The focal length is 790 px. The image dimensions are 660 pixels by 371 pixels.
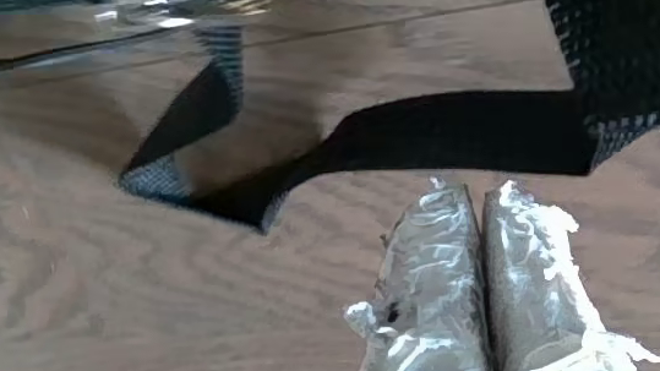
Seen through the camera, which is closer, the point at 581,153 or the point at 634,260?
the point at 581,153

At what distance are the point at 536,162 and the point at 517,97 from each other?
0.087ft

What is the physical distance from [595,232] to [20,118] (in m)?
0.23

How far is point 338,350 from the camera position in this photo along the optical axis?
352 mm

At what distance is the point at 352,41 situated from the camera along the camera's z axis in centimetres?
27.1

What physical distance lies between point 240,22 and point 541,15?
102 mm

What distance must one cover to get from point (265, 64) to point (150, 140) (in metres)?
0.05

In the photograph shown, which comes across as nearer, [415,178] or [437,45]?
[437,45]

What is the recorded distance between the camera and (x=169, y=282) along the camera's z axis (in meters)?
0.36

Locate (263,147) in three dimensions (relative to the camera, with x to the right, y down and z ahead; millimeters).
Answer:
(-24, -13, 305)

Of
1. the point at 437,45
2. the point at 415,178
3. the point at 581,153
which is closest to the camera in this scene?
the point at 581,153

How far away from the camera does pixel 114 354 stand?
0.40 meters

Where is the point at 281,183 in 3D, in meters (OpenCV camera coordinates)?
(-0.018, 0.000, 0.304)

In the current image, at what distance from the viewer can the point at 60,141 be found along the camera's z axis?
0.34m

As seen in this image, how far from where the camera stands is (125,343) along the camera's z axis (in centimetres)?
39.3

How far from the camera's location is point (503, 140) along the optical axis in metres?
0.24

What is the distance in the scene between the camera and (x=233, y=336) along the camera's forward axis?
0.37 m

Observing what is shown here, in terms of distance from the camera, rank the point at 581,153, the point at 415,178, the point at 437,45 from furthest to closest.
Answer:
the point at 415,178
the point at 437,45
the point at 581,153

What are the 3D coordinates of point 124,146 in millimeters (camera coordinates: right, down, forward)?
(-81, -14, 326)

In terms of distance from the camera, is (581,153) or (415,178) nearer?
(581,153)

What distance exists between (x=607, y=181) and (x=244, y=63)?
0.13 metres

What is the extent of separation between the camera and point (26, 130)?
337 millimetres

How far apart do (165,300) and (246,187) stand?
85 mm
